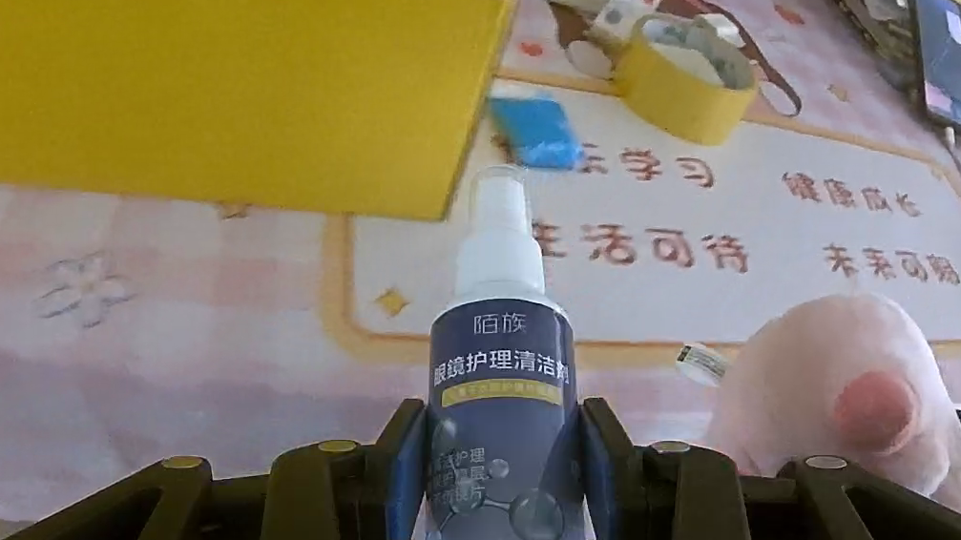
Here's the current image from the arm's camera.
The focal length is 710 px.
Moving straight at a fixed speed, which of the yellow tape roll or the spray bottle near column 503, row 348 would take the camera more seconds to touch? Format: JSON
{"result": "the yellow tape roll"}
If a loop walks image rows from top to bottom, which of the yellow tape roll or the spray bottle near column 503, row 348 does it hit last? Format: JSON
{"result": "the spray bottle"}
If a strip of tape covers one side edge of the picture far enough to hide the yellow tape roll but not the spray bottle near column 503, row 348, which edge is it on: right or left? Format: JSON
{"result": "right"}
